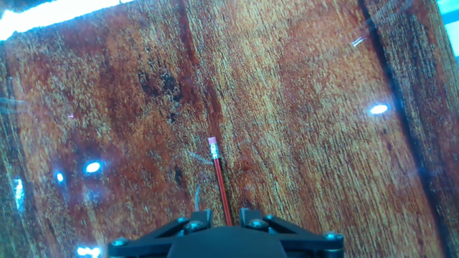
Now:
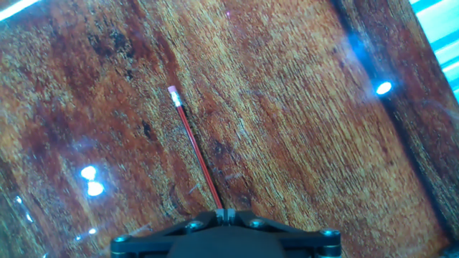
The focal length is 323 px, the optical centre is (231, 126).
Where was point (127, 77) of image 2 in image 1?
[169, 120]
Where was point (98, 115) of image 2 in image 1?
[132, 152]
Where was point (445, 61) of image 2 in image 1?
out of view
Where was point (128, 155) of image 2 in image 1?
[154, 199]
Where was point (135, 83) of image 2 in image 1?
[176, 127]
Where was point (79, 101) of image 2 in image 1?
[116, 134]
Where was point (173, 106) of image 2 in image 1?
[210, 157]
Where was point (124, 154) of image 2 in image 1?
[150, 196]
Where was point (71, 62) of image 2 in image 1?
[116, 95]
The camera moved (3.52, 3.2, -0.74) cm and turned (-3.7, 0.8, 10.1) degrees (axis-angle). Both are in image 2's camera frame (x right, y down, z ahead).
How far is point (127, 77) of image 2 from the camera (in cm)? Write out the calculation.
In image 1: (169, 120)
Lens distortion: small
Corrected for the turn = (169, 120) rotated by (3.7, -0.8, -10.1) degrees = (162, 111)
Disparity in x = 162 - 127 = 35 px
Pixels from centre = 162 - 231 = -69 px
Depth = (focal length · move right - pixels from centre · move ahead) / disparity = (323 · 3.52 - (-69) · (-0.74)) / 35 = (1136.96 - 51.06) / 35 = 1085.9 / 35 = 31.0 cm
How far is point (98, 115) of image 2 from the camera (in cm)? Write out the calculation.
In image 1: (132, 152)
Lens distortion: small
Corrected for the turn = (132, 152) rotated by (3.7, -0.8, -10.1) degrees = (132, 149)
Disparity in x = 132 - 98 = 34 px
Pixels from centre = 132 - 231 = -99 px
Depth = (focal length · move right - pixels from centre · move ahead) / disparity = (323 · 3.52 - (-99) · (-0.74)) / 34 = (1136.96 - 73.26) / 34 = 1063.7 / 34 = 31.3 cm
